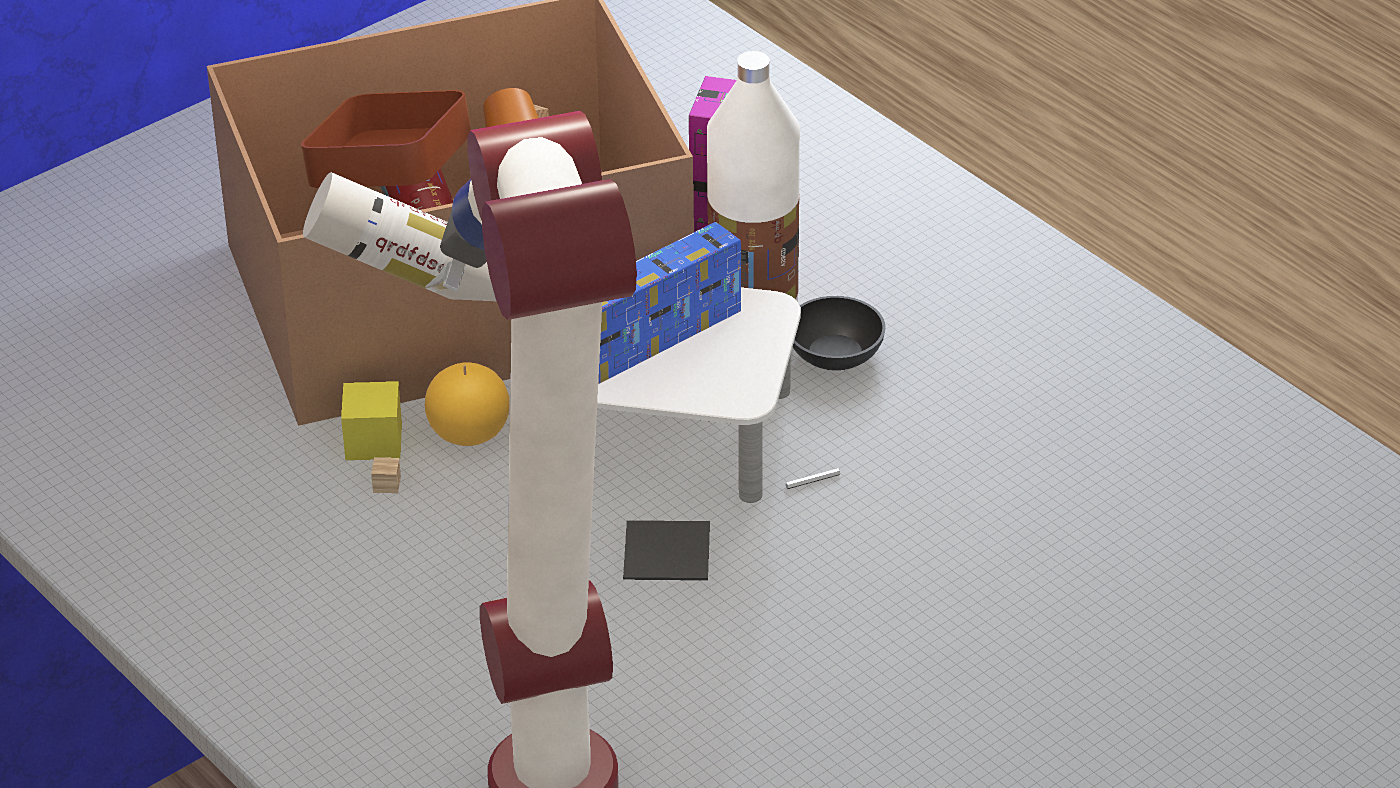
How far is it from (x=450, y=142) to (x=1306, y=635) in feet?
3.081

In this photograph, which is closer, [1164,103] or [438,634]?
[438,634]

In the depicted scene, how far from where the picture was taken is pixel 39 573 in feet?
10.484

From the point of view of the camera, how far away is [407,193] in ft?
11.210

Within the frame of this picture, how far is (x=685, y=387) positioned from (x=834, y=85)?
2.170 feet

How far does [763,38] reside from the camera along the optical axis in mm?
3841

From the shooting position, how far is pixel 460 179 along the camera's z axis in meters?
3.605

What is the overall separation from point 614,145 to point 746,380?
445 millimetres

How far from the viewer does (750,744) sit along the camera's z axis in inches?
118.83

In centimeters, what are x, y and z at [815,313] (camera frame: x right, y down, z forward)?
(11.3, -7.9, 343.7)

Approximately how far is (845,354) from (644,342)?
26.6 centimetres

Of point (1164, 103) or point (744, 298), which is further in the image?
point (1164, 103)

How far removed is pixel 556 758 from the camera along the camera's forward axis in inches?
114.33

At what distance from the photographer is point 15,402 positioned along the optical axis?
3.379 m

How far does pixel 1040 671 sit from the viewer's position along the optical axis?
121.37 inches

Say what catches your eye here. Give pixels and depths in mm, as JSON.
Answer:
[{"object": "block", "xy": [371, 420], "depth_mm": 3278}, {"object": "bottle", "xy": [387, 236], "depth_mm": 2976}]

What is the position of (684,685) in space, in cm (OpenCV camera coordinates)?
(-1.4, 25.5, 307.4)

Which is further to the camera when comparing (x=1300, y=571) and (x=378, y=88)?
(x=378, y=88)
